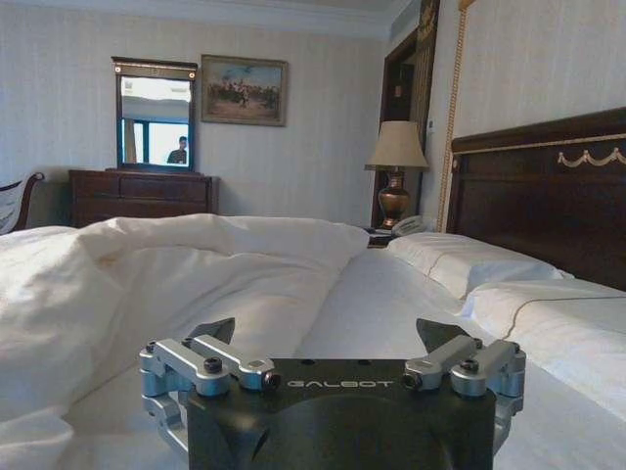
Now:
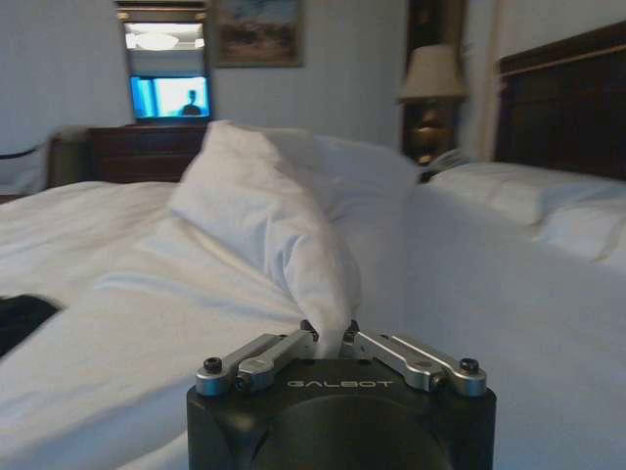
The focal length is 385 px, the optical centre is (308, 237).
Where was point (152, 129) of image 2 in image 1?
[133, 175]
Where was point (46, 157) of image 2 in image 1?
[21, 195]
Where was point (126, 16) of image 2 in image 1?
[121, 70]
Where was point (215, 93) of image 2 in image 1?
[199, 146]
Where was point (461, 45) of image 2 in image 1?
[427, 121]
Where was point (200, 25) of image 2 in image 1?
[189, 83]
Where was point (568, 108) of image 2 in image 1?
[507, 190]
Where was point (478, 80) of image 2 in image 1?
[438, 155]
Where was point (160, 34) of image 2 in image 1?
[154, 84]
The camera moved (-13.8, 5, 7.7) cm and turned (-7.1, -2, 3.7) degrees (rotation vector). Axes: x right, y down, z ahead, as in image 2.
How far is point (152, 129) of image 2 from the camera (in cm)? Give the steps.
Match in image 1: (133, 175)
Lens distortion: small
Without the rotation = (133, 175) rotated by (7.1, 2, -3.7) degrees = (139, 137)
Parallax in x = 139 - 152 = -13 px
Pixels from centre = 139 - 308 = -169 px
Depth = (focal length * move right - pixels from centre * move ahead) / parallax = (385 * (-13.8) - (-169) * 7.7) / (-13) = (-5313 - (-1301.3)) / (-13) = -4011.7 / (-13) = 308.6 cm
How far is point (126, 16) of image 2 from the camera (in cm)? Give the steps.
Match in image 1: (121, 70)
Lens distortion: small
Without the rotation = (121, 70) rotated by (7.1, 2, -3.7) degrees = (114, 26)
Parallax in x = 114 - 126 = -12 px
Pixels from centre = 114 - 308 = -194 px
Depth = (focal length * move right - pixels from centre * move ahead) / parallax = (385 * (-13.8) - (-194) * 7.7) / (-12) = (-5313 - (-1493.8)) / (-12) = -3819.2 / (-12) = 318.3 cm
